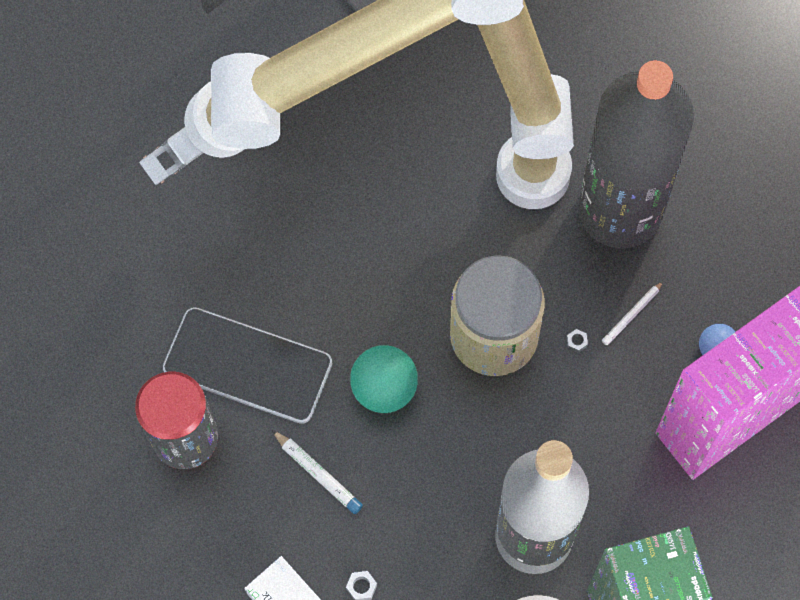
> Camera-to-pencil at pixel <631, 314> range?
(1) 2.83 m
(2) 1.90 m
2
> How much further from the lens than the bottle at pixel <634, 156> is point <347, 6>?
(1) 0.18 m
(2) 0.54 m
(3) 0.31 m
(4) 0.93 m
3
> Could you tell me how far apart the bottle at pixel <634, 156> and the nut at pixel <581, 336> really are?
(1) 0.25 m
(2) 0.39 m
1
